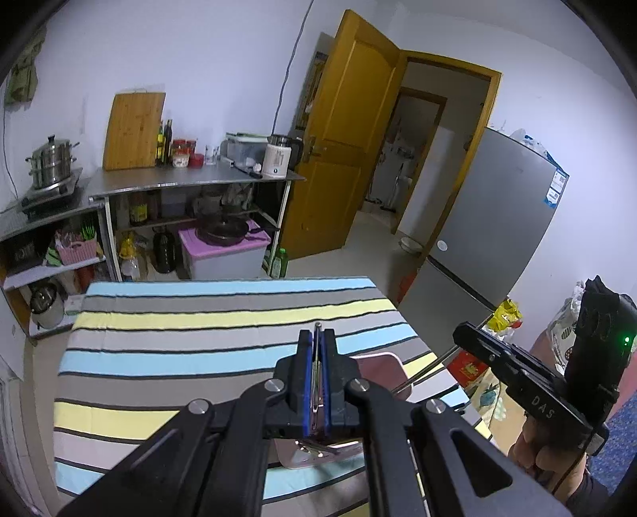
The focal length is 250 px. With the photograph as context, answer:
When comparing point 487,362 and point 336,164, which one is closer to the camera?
point 487,362

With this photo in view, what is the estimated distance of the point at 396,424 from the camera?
60mm

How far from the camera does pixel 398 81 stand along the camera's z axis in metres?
1.444

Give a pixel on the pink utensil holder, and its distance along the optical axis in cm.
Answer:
(382,362), 29.4 cm

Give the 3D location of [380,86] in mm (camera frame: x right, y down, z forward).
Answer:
(489, -1394, 1387)

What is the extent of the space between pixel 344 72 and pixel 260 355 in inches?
64.11

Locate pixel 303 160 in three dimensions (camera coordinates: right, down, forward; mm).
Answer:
(-75, -709, 1426)

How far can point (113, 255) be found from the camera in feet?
2.779

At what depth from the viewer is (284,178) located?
1.276 meters

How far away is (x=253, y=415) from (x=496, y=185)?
1236 mm

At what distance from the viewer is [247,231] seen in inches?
53.87

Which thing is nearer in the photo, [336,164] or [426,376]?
[426,376]

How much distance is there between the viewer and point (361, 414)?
2.78 inches

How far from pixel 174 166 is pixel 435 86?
117.06 inches

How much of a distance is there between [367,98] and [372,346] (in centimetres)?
170.9

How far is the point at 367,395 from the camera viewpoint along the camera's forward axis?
0.242ft

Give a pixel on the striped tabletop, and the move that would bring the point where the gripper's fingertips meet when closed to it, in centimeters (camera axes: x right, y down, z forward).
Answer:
(167, 358), offset (-23.6, 10.2, 19.5)

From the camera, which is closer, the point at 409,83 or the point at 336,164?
the point at 336,164

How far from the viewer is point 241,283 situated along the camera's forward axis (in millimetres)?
546

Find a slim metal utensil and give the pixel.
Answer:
[317,327]
